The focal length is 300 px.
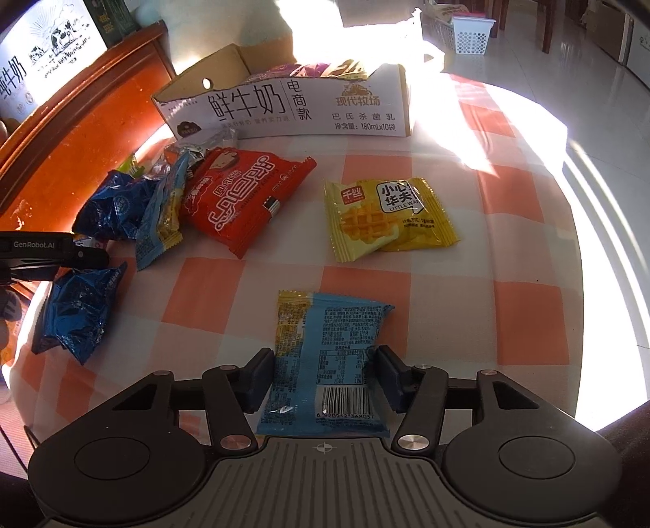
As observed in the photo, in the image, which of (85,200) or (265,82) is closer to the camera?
(265,82)

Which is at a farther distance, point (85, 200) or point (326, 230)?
point (85, 200)

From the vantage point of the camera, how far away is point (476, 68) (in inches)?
36.42

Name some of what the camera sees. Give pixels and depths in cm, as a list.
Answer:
- light-blue packet (325, 356): 13.0 cm
- checked worktop (521, 309): 16.1 cm

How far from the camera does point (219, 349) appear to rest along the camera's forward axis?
0.179 meters

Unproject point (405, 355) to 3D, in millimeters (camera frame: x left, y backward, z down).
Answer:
(-45, -162, 41)

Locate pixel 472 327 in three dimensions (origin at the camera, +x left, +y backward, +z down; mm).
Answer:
(-86, -162, 27)

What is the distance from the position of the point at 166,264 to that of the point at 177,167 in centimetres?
8.1

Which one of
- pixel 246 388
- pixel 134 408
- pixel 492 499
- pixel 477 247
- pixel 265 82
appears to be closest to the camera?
pixel 492 499

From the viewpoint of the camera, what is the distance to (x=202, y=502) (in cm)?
3.8

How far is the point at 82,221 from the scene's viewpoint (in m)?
0.216

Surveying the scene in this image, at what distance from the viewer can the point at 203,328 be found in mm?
188

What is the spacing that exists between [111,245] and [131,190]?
0.070m

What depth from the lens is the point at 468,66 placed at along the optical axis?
937 millimetres

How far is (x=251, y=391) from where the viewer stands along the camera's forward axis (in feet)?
0.307

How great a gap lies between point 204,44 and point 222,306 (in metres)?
0.458

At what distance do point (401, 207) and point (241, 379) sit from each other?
0.148m

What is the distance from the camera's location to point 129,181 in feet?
0.788
